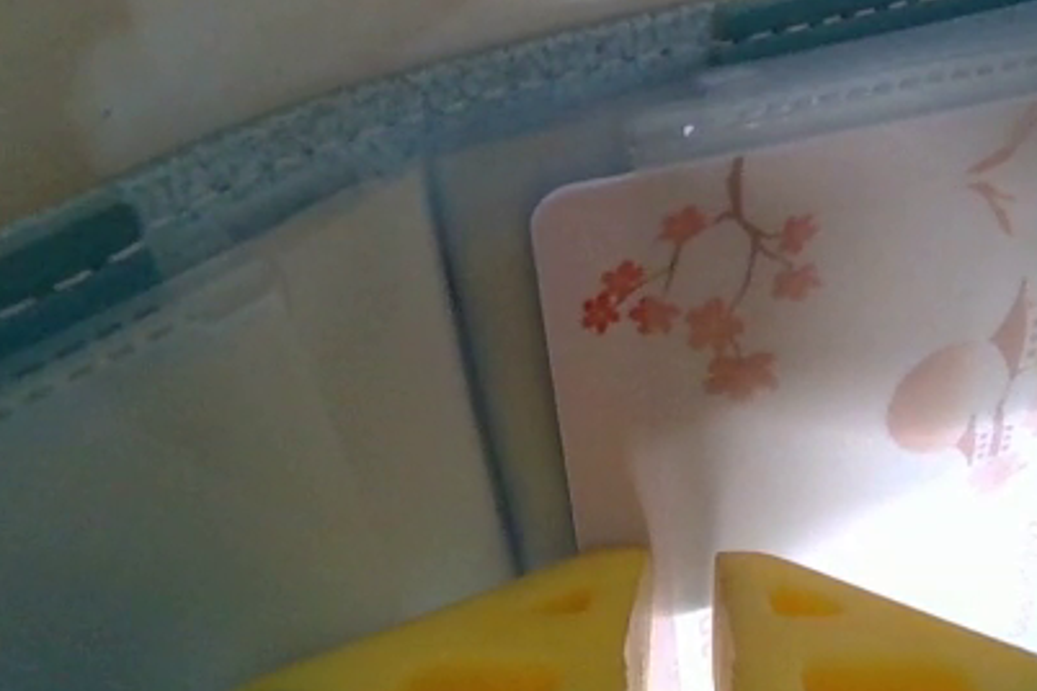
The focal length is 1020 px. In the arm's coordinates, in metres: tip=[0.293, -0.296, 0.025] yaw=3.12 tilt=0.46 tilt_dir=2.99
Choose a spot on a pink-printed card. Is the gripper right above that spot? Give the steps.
Pink-printed card: pixel (862, 354)
Going straight down, the gripper lands at: (674, 587)
Gap right in the image ≈ 0.018 m
Gap up in the image ≈ 0.022 m
Image right, in the arm's axes = (cos(yaw), sin(yaw)) = (cos(3.12), sin(3.12)) = (-1.000, 0.022)
Image up, in the arm's axes = (-sin(yaw), cos(yaw)) = (-0.022, -1.000)
Move = gap right · image right + gap up · image up = 0.018 · (-1.000, 0.022) + 0.022 · (-0.022, -1.000) = (-0.018, -0.022) m
Target = tip + move = (0.293, -0.296) + (-0.018, -0.022) = (0.275, -0.318) m
Distance to move = √((-0.018)² + (-0.022)²) = 0.028 m
Lined up (within 0.02 m)? 0.028 ≥ 0.02, so no
